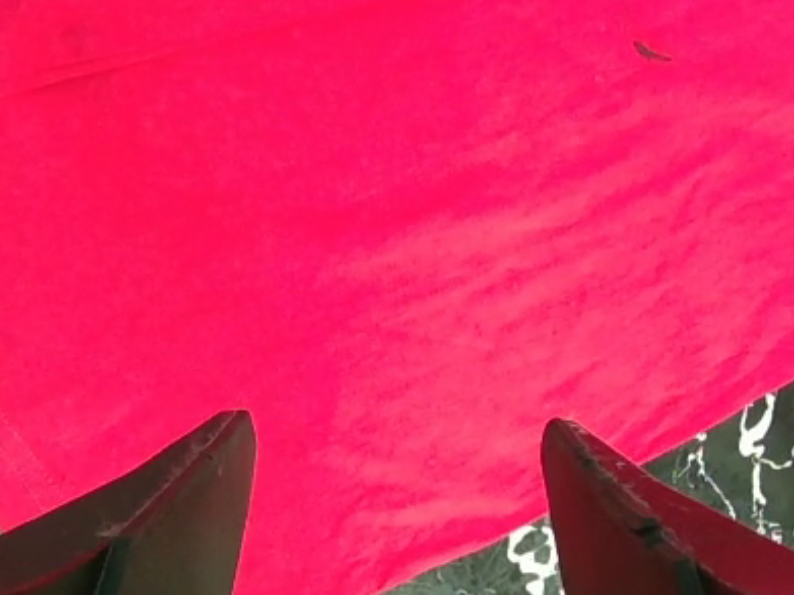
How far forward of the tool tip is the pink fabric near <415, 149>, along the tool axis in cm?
~14.5 cm

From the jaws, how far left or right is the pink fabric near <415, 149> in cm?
0.4 cm to the right

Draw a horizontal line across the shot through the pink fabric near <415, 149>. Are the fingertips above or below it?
below

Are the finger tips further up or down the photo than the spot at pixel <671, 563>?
up

